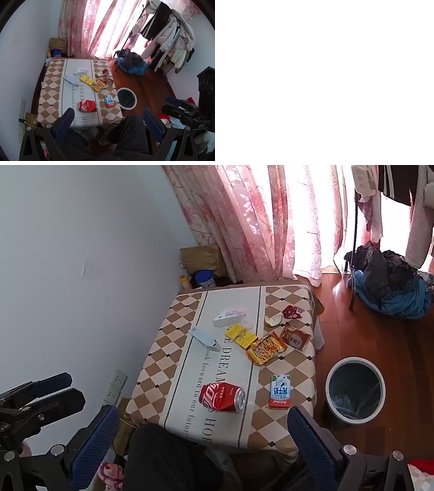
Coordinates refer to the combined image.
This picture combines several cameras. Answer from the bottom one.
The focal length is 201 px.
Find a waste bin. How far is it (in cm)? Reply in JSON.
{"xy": [355, 390], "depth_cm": 66.5}
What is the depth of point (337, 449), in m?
0.065
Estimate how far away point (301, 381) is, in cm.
47.3
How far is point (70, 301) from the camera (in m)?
0.715
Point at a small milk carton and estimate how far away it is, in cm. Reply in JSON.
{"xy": [281, 391], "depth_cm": 45.0}
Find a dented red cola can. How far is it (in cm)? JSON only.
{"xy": [222, 397], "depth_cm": 49.3}
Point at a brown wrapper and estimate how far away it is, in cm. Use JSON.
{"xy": [294, 338], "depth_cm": 52.9}
